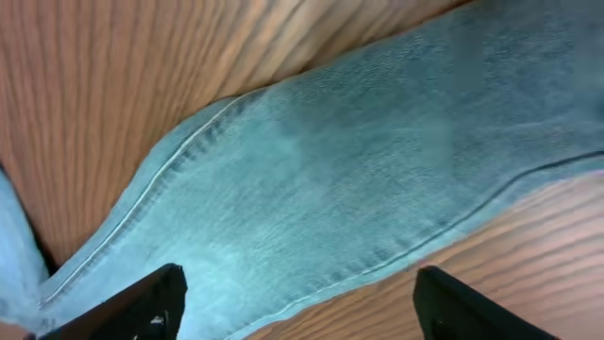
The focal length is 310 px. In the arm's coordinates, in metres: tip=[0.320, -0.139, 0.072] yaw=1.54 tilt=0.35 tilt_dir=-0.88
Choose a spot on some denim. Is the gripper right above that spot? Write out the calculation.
Denim: pixel (359, 161)
Going straight down, the gripper lands at: (341, 145)
Gap right in the picture: about 0.009 m
Gap up in the picture: about -0.008 m
Picture right, in the arm's axes = (cos(yaw), sin(yaw)) = (cos(1.54), sin(1.54)) = (0.031, 1.000)
Picture up, in the arm's axes = (-sin(yaw), cos(yaw)) = (-1.000, 0.031)
Move = gap right * picture right + gap up * picture up = 0.009 * (0.031, 1.000) + (-0.008) * (-1.000, 0.031) = (0.008, 0.009) m
Goal = tip + move = (0.320, -0.139) + (0.008, 0.009) = (0.328, -0.130) m
Distance to move = sqrt(0.008^2 + 0.009^2) = 0.012 m
Lined up (within 0.02 m)? 0.012 < 0.02, so yes
